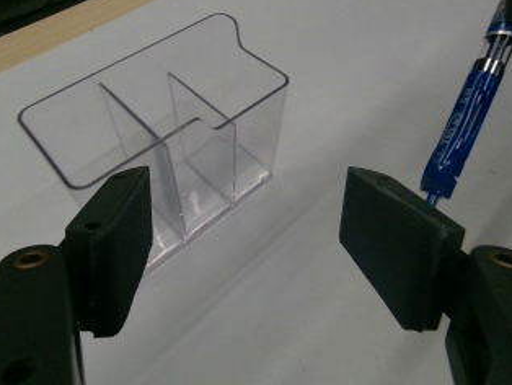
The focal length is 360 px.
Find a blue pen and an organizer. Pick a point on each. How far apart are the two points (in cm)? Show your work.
Blue pen: pixel (449, 155), depth ≈ 13.8 cm
Organizer: pixel (175, 111), depth ≈ 22.9 cm
Offset in the image plane ≈ 12.6 cm
Depth offset = 22.9 − 13.8 = 9.1 cm
Total distance = √(offset in the image plane² + depth offset²) = √(12.6² + 9.1²) = 15.5 cm
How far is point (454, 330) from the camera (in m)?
0.071
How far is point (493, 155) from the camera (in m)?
0.273
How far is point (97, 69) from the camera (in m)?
0.336
